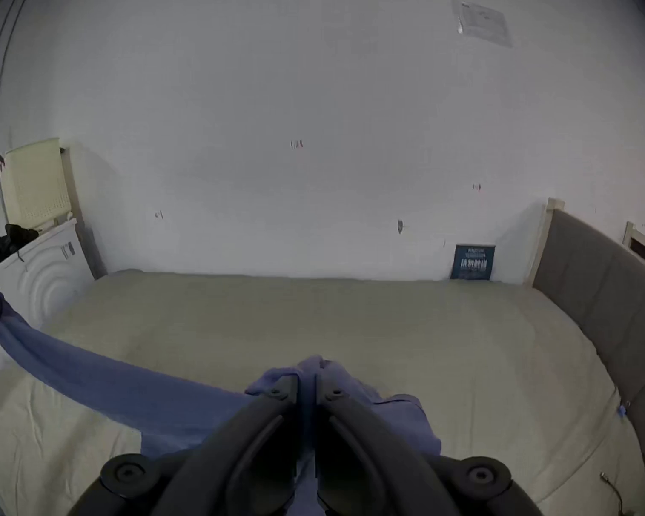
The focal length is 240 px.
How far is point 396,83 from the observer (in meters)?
0.60

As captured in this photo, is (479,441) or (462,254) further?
(462,254)

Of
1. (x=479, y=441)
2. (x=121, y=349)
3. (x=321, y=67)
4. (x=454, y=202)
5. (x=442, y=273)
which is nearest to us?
(x=479, y=441)

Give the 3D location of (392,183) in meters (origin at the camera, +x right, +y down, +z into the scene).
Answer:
(0.226, -0.241, 0.742)

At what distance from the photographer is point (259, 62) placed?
0.61m

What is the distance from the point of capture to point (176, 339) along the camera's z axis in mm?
557

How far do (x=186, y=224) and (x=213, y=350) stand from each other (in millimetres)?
592

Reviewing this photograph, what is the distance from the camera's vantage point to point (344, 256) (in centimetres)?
86.3

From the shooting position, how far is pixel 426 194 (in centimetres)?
74.0

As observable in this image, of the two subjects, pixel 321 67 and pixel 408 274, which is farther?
pixel 408 274

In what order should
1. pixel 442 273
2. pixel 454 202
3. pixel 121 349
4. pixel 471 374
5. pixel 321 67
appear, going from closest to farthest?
pixel 471 374 < pixel 121 349 < pixel 321 67 < pixel 454 202 < pixel 442 273

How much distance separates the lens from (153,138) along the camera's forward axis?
74.3cm

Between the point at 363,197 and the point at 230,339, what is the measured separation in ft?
1.93

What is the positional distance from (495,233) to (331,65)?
80.1 cm

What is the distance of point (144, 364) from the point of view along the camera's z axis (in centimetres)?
46.1

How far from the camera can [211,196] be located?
82.5cm

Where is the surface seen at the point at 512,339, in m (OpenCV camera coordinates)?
(0.501, 0.203, 0.481)

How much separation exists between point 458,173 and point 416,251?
0.31m

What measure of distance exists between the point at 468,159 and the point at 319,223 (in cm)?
55.6

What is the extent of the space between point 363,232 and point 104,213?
1.30m

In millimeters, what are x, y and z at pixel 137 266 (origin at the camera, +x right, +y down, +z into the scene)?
(-969, 30, 1025)

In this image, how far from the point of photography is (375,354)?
513 mm

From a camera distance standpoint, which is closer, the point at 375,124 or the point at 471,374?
the point at 471,374
